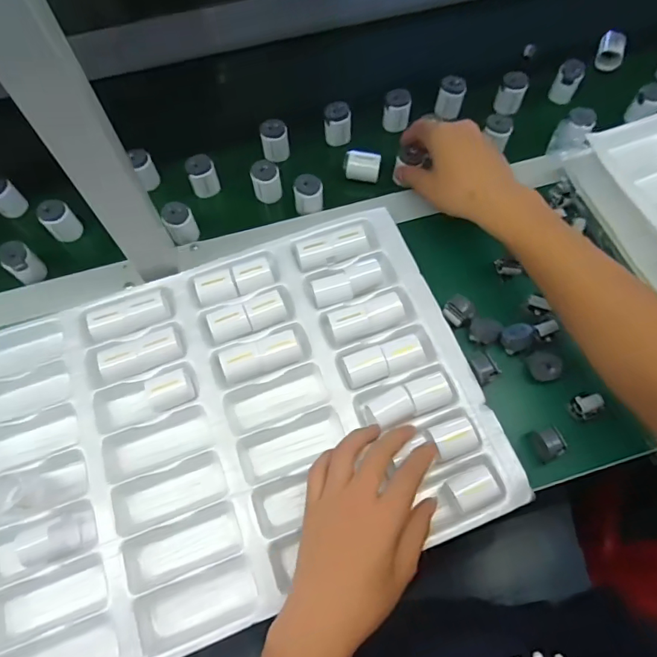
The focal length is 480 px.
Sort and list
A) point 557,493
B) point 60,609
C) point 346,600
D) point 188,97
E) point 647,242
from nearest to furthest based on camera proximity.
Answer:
1. point 346,600
2. point 60,609
3. point 647,242
4. point 557,493
5. point 188,97

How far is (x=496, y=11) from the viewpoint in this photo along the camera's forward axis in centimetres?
85.8

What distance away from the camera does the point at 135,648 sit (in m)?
0.36

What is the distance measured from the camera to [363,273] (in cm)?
46.4

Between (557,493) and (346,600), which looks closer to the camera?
(346,600)

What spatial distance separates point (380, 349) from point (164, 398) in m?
0.20

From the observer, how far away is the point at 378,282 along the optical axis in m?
0.47

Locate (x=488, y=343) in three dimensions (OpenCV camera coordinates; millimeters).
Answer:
(154, 14, 462)

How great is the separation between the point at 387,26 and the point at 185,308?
2.543 feet

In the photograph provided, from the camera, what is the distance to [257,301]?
460 millimetres

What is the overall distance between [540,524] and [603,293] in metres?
0.29

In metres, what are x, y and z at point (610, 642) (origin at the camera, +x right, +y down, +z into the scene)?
(0.201, 0.224, 0.342)

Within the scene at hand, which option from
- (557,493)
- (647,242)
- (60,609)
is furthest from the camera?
(557,493)

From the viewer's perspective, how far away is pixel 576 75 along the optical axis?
56.8cm

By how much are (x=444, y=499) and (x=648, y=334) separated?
21.1 centimetres

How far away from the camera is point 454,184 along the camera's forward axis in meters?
0.45

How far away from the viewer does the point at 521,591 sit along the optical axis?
0.50 metres

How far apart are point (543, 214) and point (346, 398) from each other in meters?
0.24

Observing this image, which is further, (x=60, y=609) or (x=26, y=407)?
(x=26, y=407)

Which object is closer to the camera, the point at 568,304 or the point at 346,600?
the point at 346,600

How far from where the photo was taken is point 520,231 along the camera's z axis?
1.384ft

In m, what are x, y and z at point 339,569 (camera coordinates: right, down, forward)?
(0.008, 0.170, 0.337)

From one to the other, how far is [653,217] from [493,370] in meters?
0.20
